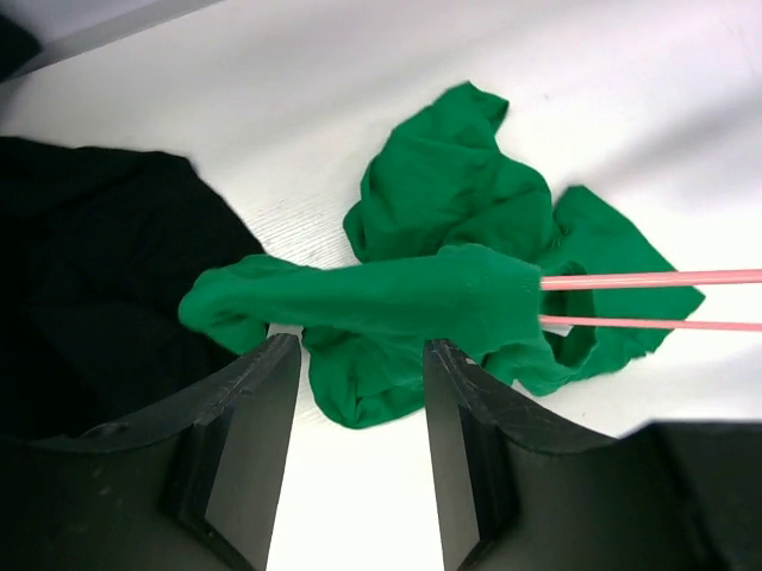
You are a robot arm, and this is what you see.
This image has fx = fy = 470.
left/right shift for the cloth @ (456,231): 7.0cm to the right
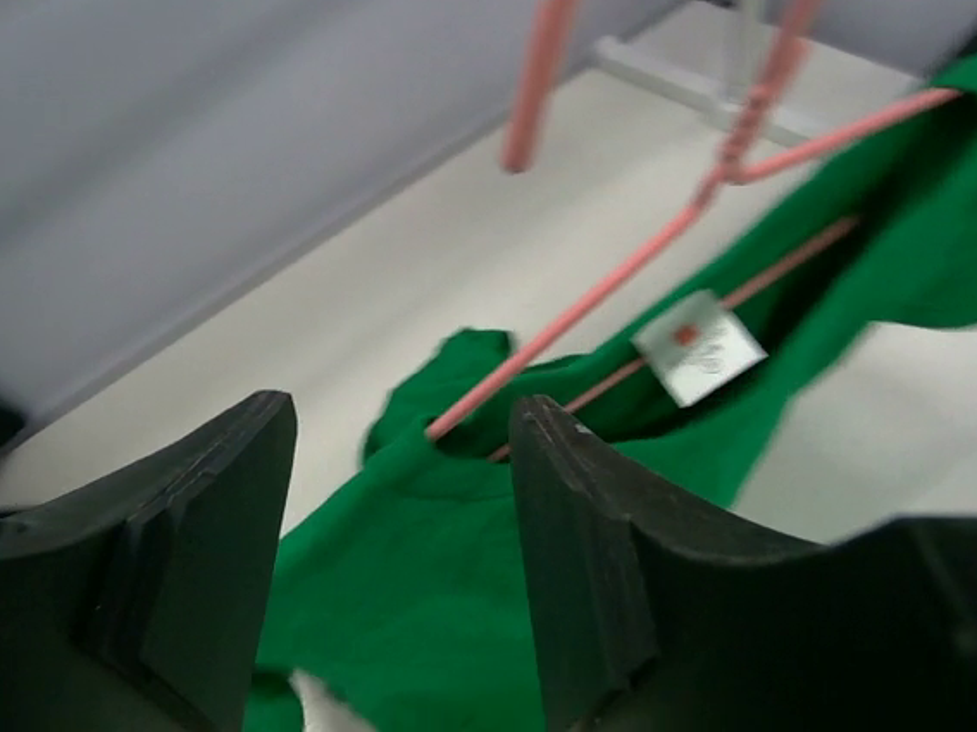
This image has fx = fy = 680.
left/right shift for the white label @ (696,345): 9.9cm to the right
